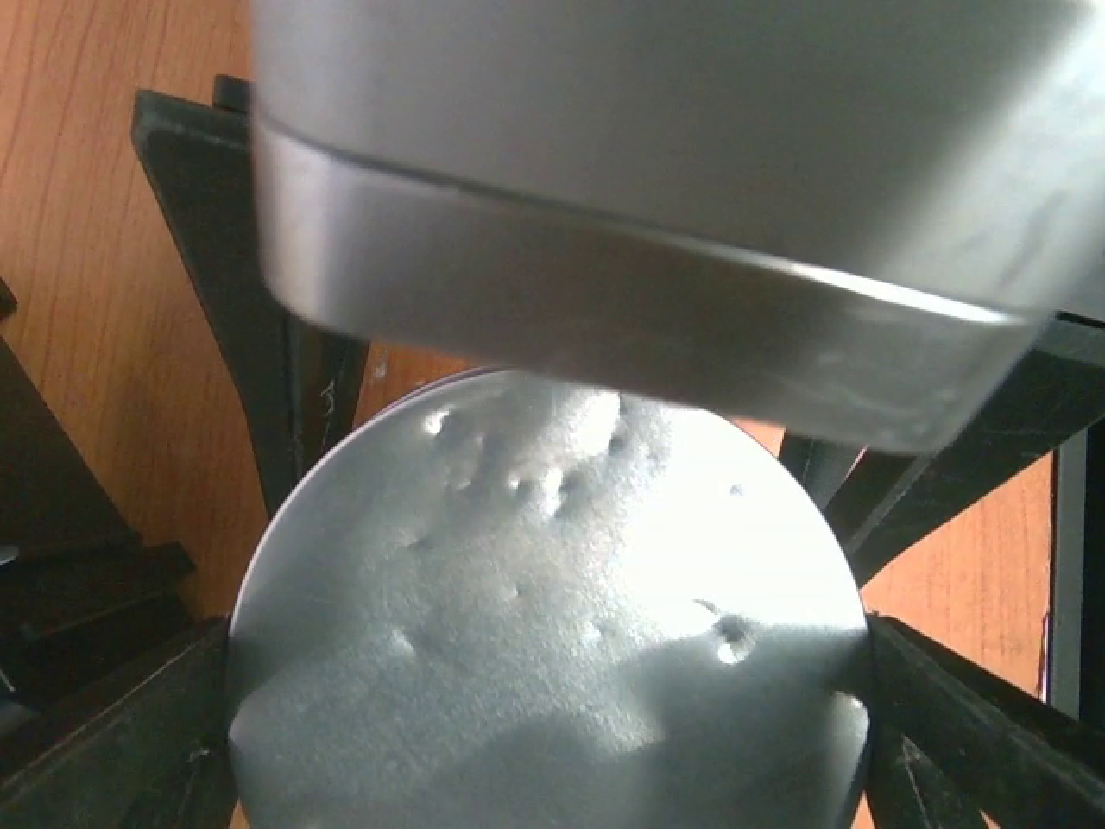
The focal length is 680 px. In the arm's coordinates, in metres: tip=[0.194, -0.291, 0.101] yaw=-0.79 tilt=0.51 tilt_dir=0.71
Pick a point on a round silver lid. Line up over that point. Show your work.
Round silver lid: at (546, 603)
Spot straight below the gripper: (551, 661)
Error right in the picture ≈ -0.001 m
Error up in the picture ≈ 0.010 m
Picture right, in the arm's axes = (cos(yaw), sin(yaw)) = (cos(-0.79), sin(-0.79)) = (0.704, -0.710)
Picture up, in the arm's axes = (-sin(yaw), cos(yaw)) = (0.710, 0.704)
Move = error right × picture right + error up × picture up = -0.001 × (0.704, -0.710) + 0.010 × (0.710, 0.704) = (0.006, 0.008) m
Target = tip + move = (0.194, -0.291) + (0.006, 0.008) = (0.200, -0.283) m
Distance to move = √(0.006² + 0.008²) = 0.010 m
Lined up to begin with (within 0.02 m)? 0.010 < 0.02, so yes
